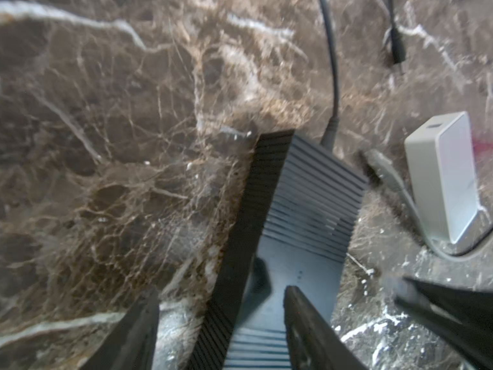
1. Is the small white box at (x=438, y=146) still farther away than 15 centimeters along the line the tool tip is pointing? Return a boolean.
False
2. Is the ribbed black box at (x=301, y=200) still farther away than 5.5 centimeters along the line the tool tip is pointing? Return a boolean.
False
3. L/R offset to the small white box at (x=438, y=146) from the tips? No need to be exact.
The lateral shift required before the jaws line up with the small white box at (x=438, y=146) is 19 centimeters right.
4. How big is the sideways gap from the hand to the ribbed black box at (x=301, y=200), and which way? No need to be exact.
Lining my fingers up with the ribbed black box at (x=301, y=200) takes a sideways move of 4 centimeters right.
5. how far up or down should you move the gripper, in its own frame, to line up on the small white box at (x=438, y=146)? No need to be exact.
In the gripper's frame, the vertical correction needed to align with the small white box at (x=438, y=146) is 3 centimeters up.
